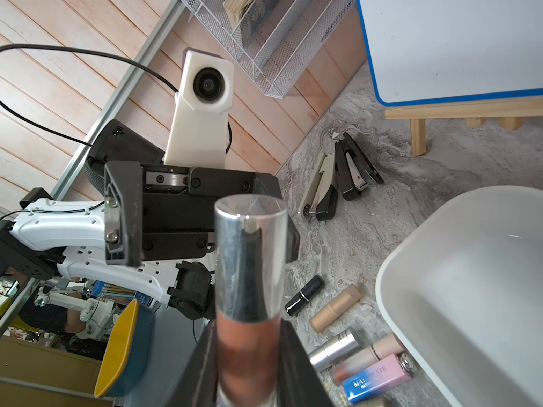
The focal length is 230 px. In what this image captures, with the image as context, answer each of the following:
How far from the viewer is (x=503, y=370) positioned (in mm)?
220

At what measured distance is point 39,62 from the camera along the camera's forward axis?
46.7 cm

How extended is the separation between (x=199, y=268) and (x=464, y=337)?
14.69 inches

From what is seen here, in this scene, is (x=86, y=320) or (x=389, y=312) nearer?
(x=389, y=312)

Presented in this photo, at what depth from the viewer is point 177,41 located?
54.2cm

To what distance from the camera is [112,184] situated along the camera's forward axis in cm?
12.5

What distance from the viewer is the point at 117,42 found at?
0.50 meters

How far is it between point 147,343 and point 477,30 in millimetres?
877

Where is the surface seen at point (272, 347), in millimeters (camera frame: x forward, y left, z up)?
(75, 0, -43)

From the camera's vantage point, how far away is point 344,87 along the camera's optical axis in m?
0.67

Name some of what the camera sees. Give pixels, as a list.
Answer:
- lipstick (250, 286)

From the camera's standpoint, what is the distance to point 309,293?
38.6 centimetres

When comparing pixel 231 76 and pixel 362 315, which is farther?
pixel 362 315

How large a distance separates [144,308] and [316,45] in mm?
853

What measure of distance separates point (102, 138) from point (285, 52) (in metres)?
0.49

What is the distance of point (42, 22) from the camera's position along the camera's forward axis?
44.9cm

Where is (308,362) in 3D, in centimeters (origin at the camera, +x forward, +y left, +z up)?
(7.2, -1.1, -4.4)

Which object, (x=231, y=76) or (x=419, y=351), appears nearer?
(x=231, y=76)
